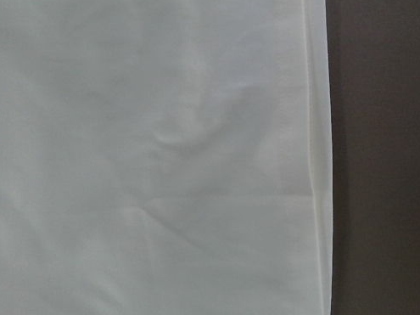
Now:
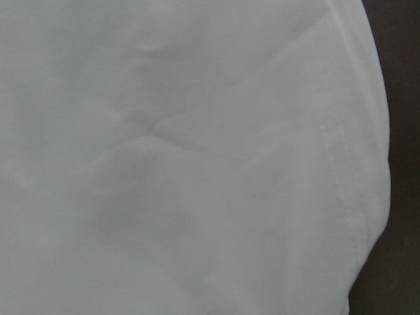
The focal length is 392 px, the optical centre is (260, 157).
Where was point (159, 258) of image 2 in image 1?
out of view
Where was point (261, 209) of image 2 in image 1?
out of view
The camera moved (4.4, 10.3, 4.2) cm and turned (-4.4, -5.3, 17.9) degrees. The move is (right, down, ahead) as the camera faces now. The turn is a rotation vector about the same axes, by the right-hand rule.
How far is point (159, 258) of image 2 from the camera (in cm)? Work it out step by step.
Same point in image 1: out of view, so can't triangulate
Estimated depth ≈ 22.4 cm
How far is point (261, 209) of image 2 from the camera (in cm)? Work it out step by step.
Same point in image 1: out of view, so can't triangulate
Estimated depth ≈ 20.9 cm
